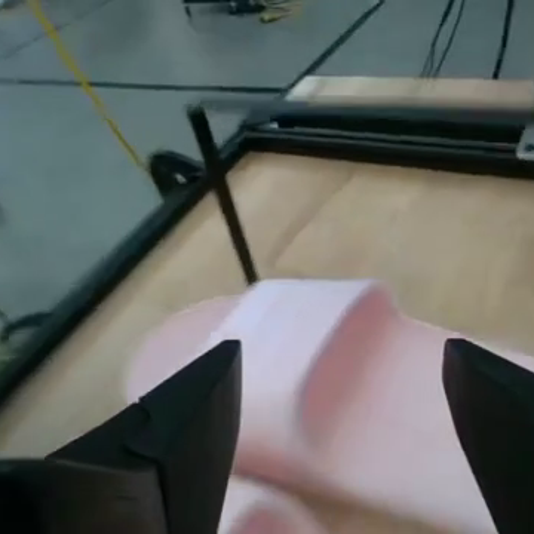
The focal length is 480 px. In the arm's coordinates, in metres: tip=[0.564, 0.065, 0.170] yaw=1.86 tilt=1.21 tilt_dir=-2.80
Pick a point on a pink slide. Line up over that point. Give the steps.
Pink slide: pixel (324, 364)
Spot straight below the gripper: below the image
Offset right in the image ≈ -0.011 m
Offset up in the image ≈ 0.058 m
Image right, in the arm's axes = (cos(yaw), sin(yaw)) = (cos(1.86), sin(1.86)) = (-0.285, 0.958)
Image up, in the arm's axes = (-sin(yaw), cos(yaw)) = (-0.958, -0.285)
Move = offset right × image right + offset up × image up = -0.011 × (-0.285, 0.958) + 0.058 × (-0.958, -0.285) = (-0.052, -0.027) m
Target = tip + move = (0.564, 0.065) + (-0.052, -0.027) = (0.512, 0.038) m
Length of the move = √((-0.052)² + (-0.027)²) = 0.059 m
Lined up before the move (within 0.02 m)? 0.059 ≥ 0.02, so no
